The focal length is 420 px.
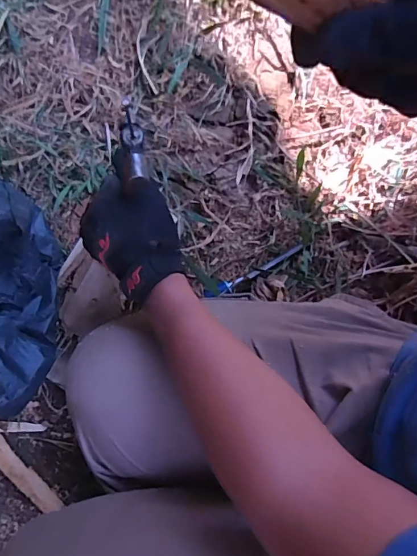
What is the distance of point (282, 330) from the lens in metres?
0.448

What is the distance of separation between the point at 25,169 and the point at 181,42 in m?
0.256

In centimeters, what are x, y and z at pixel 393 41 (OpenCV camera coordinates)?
(10.7, -13.5, 27.0)

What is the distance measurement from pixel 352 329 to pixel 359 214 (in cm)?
18.2

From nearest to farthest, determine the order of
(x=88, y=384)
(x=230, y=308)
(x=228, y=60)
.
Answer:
1. (x=88, y=384)
2. (x=230, y=308)
3. (x=228, y=60)

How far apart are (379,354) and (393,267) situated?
0.542 feet

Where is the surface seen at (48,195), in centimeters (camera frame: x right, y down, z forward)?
(-21.4, -10.4, 56.3)

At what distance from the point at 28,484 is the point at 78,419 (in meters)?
0.185

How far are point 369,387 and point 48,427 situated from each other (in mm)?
405

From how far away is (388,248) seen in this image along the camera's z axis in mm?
572

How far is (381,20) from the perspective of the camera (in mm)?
261

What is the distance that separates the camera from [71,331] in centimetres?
53.9

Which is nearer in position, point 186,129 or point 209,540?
point 209,540

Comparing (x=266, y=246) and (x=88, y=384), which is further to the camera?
(x=266, y=246)

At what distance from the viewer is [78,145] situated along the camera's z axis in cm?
56.3

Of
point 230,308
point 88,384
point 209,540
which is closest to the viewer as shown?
point 209,540

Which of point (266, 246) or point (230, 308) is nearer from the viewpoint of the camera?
point (230, 308)

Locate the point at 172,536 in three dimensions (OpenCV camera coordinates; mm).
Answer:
(-33, 230, 350)

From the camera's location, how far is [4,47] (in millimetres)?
604

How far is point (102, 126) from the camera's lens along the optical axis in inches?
22.28

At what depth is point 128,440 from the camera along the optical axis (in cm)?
41.3

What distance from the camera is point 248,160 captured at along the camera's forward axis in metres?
0.562

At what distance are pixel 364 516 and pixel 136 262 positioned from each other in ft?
0.920
